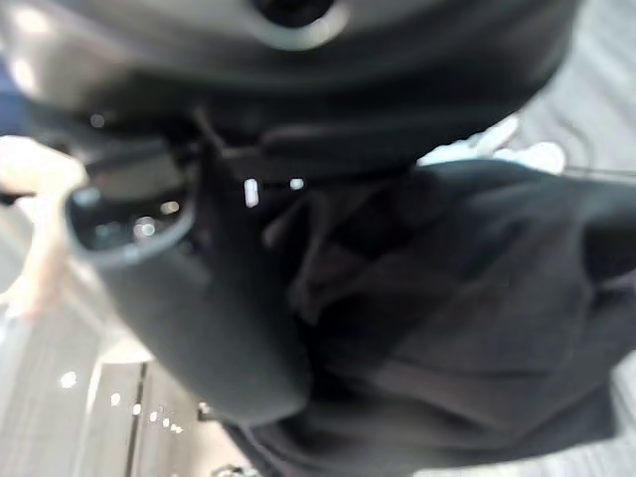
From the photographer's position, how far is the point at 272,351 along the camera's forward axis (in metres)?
0.08

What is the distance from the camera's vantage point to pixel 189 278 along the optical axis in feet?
0.21

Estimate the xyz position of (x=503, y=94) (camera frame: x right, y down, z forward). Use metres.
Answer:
(0.038, -0.031, 0.061)

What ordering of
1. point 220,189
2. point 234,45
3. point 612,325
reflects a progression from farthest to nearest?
point 612,325
point 220,189
point 234,45

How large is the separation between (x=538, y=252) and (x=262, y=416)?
0.10m

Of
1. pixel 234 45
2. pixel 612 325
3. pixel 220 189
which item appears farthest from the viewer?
pixel 612 325

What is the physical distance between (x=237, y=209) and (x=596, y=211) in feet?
0.36

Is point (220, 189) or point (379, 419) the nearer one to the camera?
point (220, 189)

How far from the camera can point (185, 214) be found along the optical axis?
61 millimetres

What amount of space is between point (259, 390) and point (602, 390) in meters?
0.11

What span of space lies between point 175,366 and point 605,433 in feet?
0.45

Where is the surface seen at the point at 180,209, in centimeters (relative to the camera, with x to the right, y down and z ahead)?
(-2.9, -0.8, 6.4)

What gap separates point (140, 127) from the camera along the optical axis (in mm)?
58

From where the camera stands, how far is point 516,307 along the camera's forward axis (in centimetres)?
9.9

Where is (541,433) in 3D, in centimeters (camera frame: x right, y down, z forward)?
(7.7, 6.3, 10.2)

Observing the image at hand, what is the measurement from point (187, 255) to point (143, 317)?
1.5 centimetres

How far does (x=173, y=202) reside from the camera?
0.07 m

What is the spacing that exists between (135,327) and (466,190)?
10.1 cm

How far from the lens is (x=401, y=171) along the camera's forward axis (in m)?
0.10

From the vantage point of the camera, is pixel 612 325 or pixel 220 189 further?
pixel 612 325

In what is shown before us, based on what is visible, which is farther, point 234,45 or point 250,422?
point 250,422

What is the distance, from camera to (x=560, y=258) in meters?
0.10

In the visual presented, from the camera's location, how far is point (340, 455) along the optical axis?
105 mm
